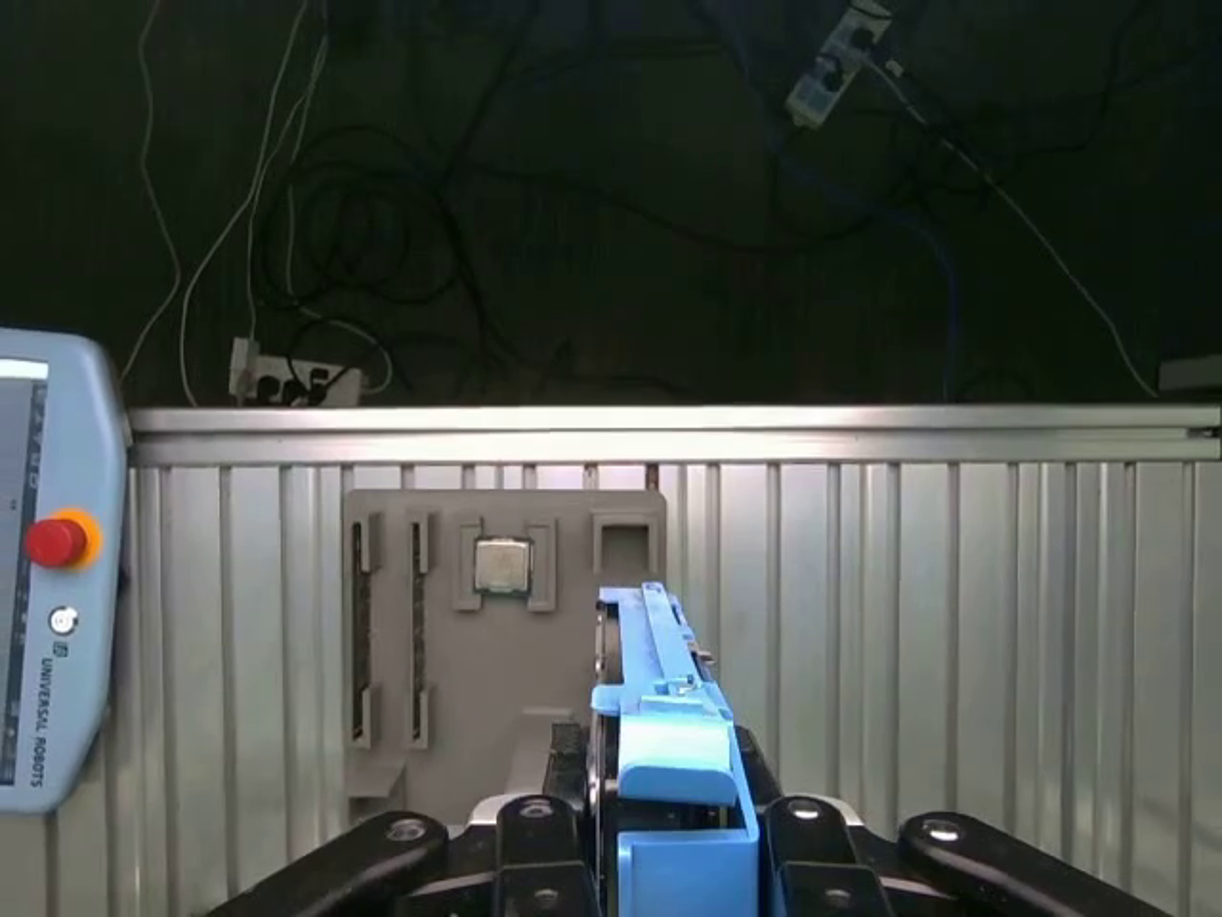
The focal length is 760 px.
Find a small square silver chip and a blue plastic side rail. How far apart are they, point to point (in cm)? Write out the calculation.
Small square silver chip: pixel (499, 566), depth ≈ 47.3 cm
Blue plastic side rail: pixel (663, 736), depth ≈ 12.7 cm
Offset across the image ≈ 8.1 cm
Depth offset = 47.3 − 12.7 = 34.6 cm
Distance = √(offset across the image² + depth offset²) = √(8.1² + 34.6²) = 35.5 cm
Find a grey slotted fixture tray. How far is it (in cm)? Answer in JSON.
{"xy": [411, 658], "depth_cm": 46.6}
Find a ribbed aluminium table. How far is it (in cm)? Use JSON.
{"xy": [955, 629], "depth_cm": 50.0}
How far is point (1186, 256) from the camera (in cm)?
133.8
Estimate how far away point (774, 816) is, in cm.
11.3
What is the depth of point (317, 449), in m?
0.490
